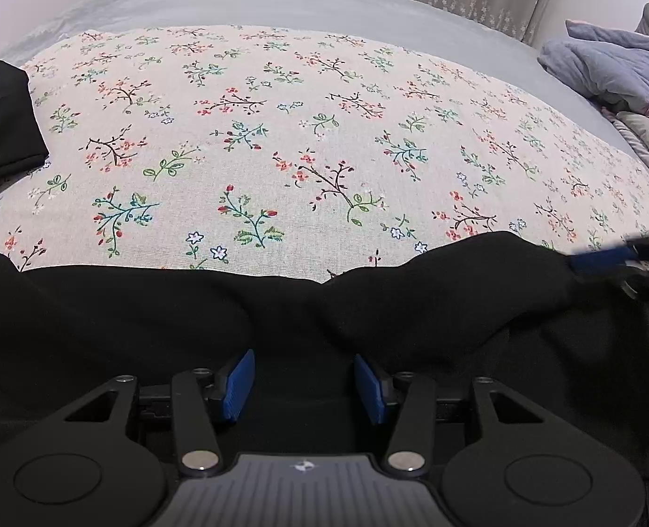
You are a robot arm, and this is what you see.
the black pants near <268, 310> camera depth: 13.4 centimeters
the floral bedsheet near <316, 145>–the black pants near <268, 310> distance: 13.8 centimeters
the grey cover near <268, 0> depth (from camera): 50.6 centimeters
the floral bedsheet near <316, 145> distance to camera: 22.9 centimeters
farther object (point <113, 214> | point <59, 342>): point <113, 214>
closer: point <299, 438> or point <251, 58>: point <299, 438>
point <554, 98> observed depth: 55.0 centimeters
